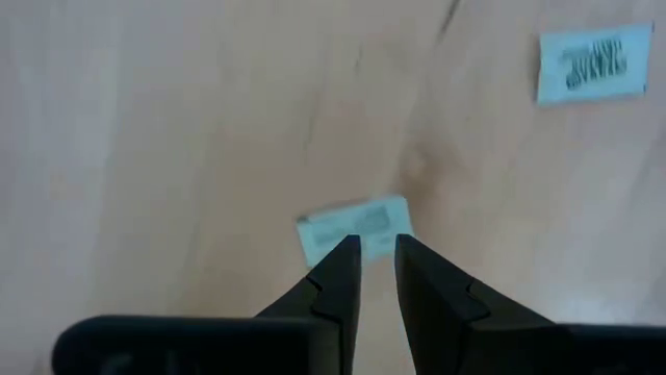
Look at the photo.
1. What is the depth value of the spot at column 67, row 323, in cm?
17.2 cm
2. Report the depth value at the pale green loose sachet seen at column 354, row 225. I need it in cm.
17.9 cm
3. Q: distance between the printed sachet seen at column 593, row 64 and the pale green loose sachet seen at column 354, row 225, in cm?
15.3 cm
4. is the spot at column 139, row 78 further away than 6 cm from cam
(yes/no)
yes
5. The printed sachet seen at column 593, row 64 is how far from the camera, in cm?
17.6 cm
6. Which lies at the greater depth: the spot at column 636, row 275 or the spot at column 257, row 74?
the spot at column 636, row 275
